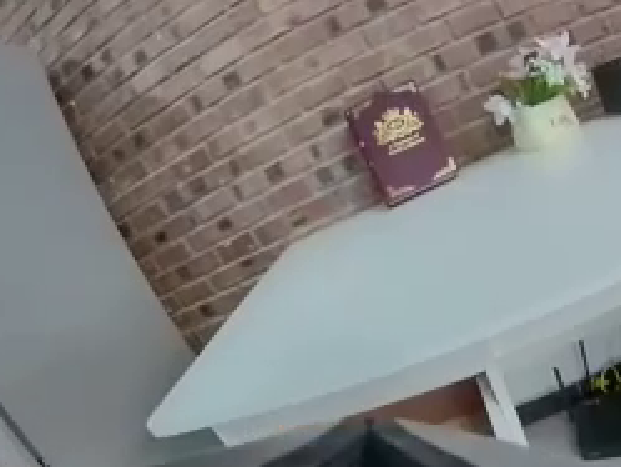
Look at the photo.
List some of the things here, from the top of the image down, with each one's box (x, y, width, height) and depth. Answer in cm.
- maroon book: [347, 85, 109, 120]; 74.0 cm
- white flower pot: [511, 95, 68, 57]; 63.3 cm

